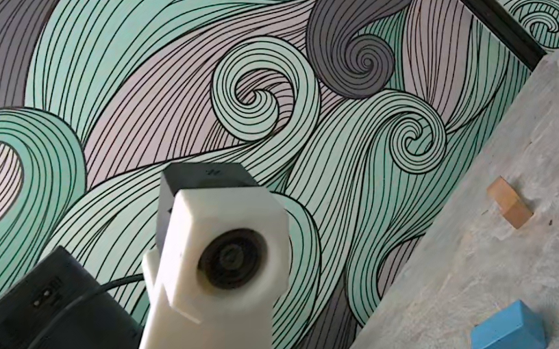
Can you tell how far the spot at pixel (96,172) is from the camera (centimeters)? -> 67.2 centimeters
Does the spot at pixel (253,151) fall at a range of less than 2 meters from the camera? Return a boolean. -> true
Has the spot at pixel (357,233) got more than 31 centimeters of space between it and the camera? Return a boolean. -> true
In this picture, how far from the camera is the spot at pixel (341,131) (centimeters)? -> 72.1 centimeters
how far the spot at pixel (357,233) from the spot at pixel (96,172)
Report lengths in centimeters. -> 38.8 centimeters
